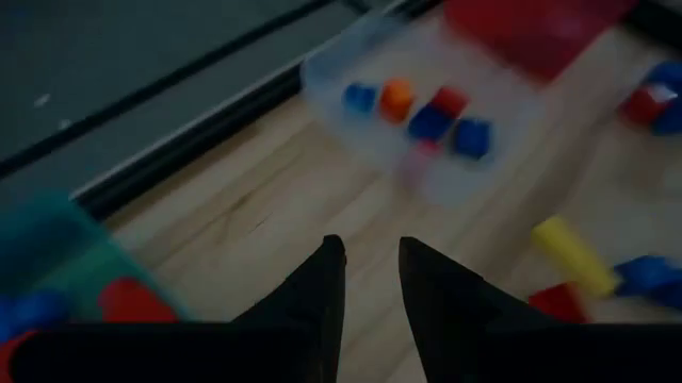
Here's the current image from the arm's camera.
the blue block @ column 432, row 121 L/R of the fingertips ... right
EE-frame delta to the red block @ column 650, row 100 ... right by 33 cm, up by 2 cm and forward by 29 cm
fingertip aim correction toward the teal bin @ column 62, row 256 ... left by 23 cm and down by 8 cm
sideways alignment to the yellow block @ column 557, row 239 ... right by 18 cm
